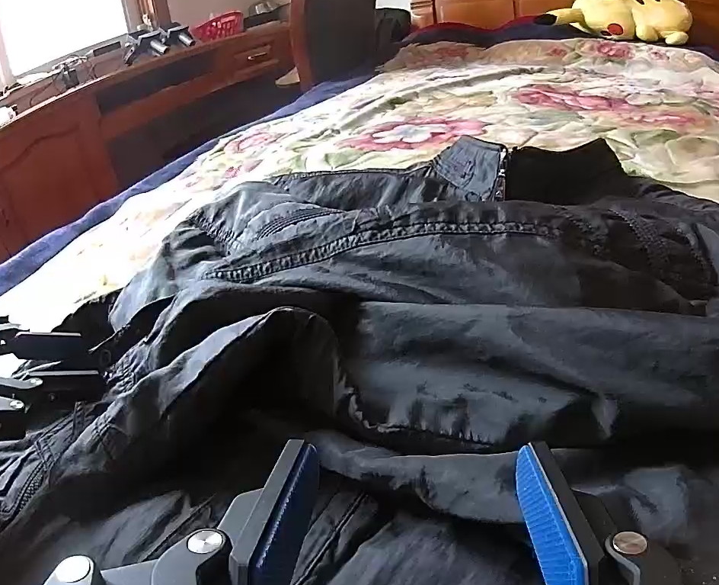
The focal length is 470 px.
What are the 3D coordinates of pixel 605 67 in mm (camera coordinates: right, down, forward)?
(624, -613, 1026)

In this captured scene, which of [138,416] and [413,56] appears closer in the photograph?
[138,416]

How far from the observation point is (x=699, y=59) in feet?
3.066

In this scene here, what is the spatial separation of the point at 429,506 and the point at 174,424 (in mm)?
114

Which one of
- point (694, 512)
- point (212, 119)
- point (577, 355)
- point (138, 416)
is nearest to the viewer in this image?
point (694, 512)

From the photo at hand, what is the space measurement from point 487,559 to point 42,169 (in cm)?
128.3

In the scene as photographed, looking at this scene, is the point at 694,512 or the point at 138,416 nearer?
the point at 694,512

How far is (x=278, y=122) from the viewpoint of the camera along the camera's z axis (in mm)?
905

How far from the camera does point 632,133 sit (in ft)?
1.654

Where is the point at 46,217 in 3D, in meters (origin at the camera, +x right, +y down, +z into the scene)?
(-0.815, -0.207, 1.019)

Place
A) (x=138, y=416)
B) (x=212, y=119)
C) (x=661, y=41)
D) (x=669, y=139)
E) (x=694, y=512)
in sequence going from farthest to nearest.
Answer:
(x=212, y=119), (x=661, y=41), (x=669, y=139), (x=138, y=416), (x=694, y=512)

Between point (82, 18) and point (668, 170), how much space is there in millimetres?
1980

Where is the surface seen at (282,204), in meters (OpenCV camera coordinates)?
(-0.060, -0.069, 0.362)

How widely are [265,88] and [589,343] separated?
5.817ft

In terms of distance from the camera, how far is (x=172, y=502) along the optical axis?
0.175 metres

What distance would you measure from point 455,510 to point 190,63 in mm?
1612

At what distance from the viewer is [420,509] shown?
15.3cm

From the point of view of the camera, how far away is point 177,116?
55.71 inches

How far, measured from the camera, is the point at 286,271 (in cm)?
24.8

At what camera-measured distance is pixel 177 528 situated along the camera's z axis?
16.2 centimetres

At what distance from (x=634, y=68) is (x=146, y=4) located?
1773mm

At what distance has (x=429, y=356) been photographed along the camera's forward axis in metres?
0.180

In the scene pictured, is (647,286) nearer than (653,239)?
Yes
